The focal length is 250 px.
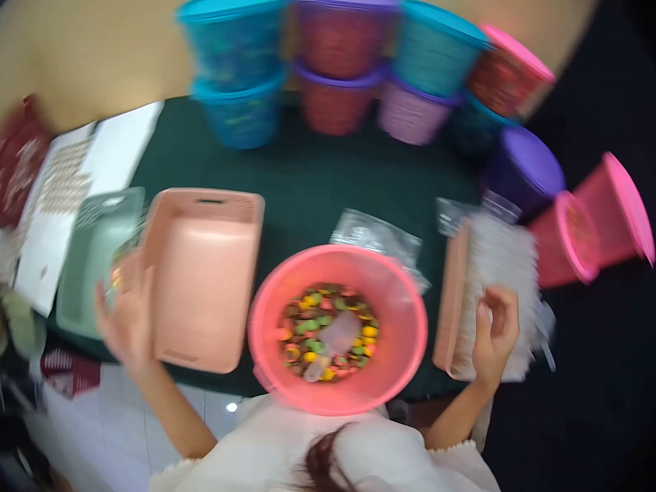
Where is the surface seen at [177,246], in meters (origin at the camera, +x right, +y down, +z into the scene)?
(-0.302, 0.003, 0.442)

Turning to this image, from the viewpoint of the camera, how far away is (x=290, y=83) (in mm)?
472

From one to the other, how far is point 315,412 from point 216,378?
0.24m

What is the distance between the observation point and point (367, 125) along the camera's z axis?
0.63 meters

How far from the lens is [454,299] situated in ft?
1.38

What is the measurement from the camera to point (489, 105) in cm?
45.2

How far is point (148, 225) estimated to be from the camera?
1.296 feet

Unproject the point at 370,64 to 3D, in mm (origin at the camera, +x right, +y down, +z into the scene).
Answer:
(93, -362, 403)

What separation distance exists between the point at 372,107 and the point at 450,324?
1.725 feet

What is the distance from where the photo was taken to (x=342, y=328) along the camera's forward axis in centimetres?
42.0

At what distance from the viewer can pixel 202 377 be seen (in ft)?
1.26

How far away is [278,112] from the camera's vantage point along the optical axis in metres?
0.53

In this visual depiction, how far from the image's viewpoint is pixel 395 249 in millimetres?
508

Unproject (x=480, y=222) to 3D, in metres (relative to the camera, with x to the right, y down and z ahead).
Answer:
(0.311, -0.046, 0.443)
